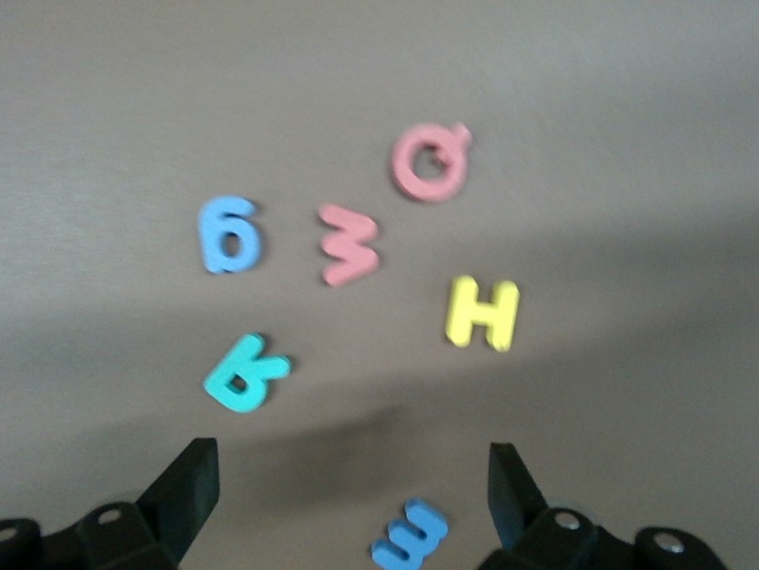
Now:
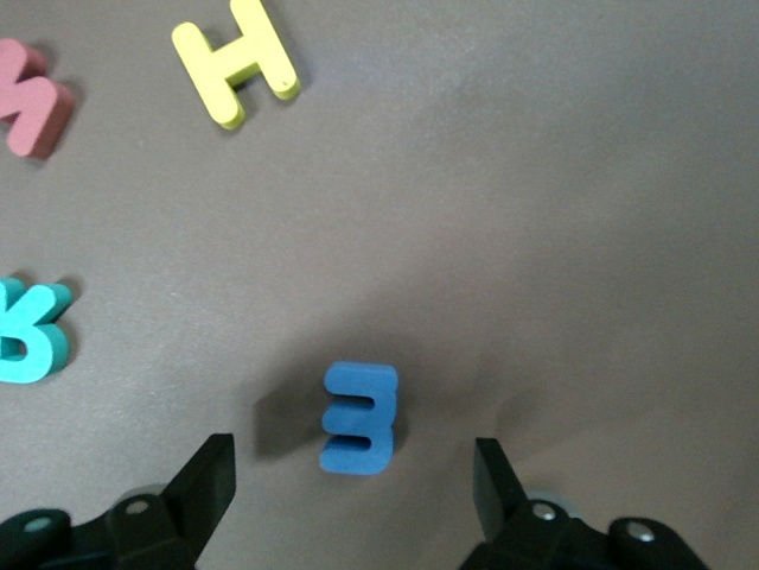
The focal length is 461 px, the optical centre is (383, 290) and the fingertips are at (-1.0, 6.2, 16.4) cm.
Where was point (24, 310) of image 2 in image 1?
[261, 367]
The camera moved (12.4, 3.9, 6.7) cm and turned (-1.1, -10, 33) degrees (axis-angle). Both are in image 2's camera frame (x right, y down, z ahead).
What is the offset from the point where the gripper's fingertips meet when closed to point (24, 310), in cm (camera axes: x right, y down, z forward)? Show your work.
In image 1: (261, 367)
Lens distortion: small
Corrected for the turn = (261, 367) rotated by (1.1, 10, -33) degrees = (397, 387)
Parallax in x = 397 - 24 = 373 px
Pixels from centre = 397 - 383 = 14 px
Depth = (focal length * move right - pixels from centre * move ahead) / parallax = (461 * 12.4 - 14 * 6.7) / 373 = (5716.4 - 93.8) / 373 = 5622.6 / 373 = 15.1 cm
Right of the camera = (x - centre x) * depth / focal length = (24 - 383) * 15.1 / 461 = -11.8 cm
Down from the camera = (y - centre y) * depth / focal length = (310 - 290) * 15.1 / 461 = 0.7 cm
From the fingertips = (right, down, depth) - fingertips = (-11.8, 0.7, 15.1) - (-1.0, 6.2, 16.4) = (-10.8, -5.5, -1.3) cm
Between the fingers? no
